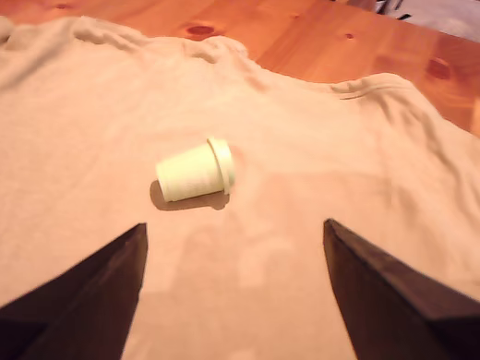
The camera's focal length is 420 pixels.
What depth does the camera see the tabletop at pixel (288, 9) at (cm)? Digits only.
45.9
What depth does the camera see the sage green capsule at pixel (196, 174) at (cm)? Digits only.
23.8
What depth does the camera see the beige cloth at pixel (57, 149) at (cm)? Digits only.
27.2
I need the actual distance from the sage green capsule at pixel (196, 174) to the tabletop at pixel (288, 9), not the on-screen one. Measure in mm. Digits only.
290
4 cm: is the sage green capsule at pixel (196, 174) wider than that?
No
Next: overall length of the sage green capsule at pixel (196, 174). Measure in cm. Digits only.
4.5
